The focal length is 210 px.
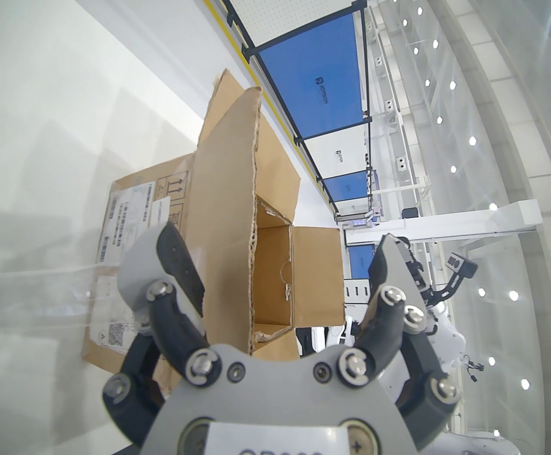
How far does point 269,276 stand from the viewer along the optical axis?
0.49 meters

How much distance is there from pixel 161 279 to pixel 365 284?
345.3cm

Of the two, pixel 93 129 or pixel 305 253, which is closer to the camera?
pixel 93 129

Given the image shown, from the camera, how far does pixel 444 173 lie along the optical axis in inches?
250.31

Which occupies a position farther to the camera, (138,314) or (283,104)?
(283,104)

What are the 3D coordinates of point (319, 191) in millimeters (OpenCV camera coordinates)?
(860, -792, 4595)

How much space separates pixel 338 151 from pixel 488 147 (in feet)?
16.69

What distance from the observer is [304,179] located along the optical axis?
363.5 cm

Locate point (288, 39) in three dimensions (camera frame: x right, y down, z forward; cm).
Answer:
(6.1, -178.0, 186.5)

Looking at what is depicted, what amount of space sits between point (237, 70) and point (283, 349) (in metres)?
2.31

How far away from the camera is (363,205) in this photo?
222.71 inches

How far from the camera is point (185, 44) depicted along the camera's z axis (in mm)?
1289

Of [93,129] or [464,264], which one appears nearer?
[93,129]

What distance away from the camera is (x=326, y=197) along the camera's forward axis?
17.061 ft

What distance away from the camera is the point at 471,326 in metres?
5.69

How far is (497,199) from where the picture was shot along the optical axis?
5174 mm

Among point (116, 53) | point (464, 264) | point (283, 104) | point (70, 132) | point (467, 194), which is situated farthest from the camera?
point (467, 194)

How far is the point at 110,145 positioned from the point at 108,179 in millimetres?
51

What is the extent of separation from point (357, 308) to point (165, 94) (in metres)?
3.33

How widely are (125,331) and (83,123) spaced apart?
10.68 inches

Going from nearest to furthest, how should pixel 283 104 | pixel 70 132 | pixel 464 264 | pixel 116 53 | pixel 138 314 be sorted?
1. pixel 138 314
2. pixel 70 132
3. pixel 116 53
4. pixel 464 264
5. pixel 283 104

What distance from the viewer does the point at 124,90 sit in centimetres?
30.8

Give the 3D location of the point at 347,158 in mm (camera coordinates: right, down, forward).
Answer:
(1174, -1231, 3650)
